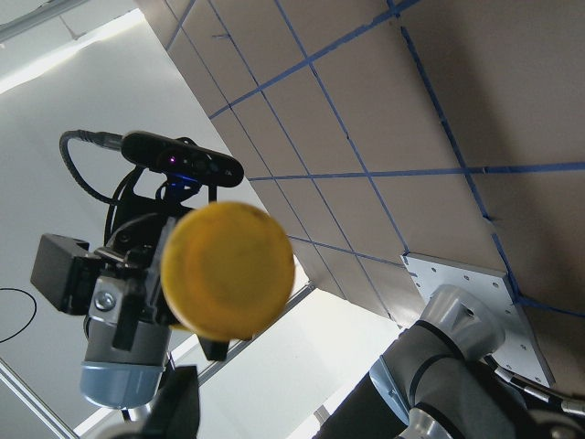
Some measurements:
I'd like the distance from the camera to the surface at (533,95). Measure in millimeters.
461 mm from the camera.

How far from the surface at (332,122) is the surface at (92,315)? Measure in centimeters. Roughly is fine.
Estimated: 67 cm.

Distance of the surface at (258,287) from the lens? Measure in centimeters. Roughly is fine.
About 15 cm.

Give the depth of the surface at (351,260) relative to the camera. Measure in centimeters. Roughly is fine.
Looks like 116 cm.

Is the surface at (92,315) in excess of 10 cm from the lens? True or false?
true

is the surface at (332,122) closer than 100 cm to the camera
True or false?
true

